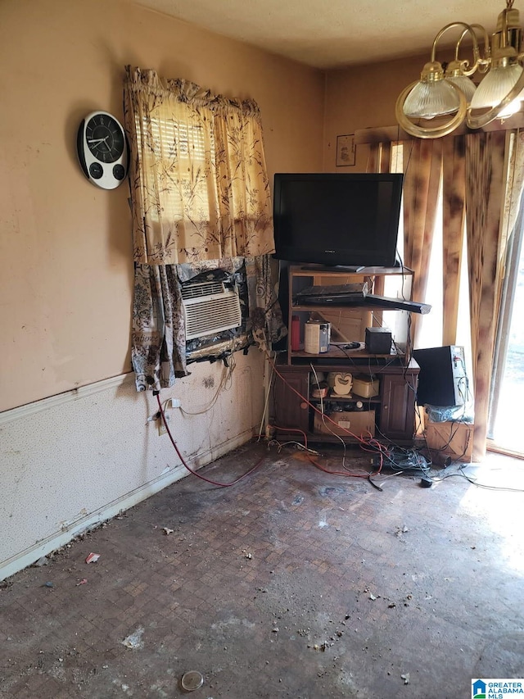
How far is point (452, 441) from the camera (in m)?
3.270
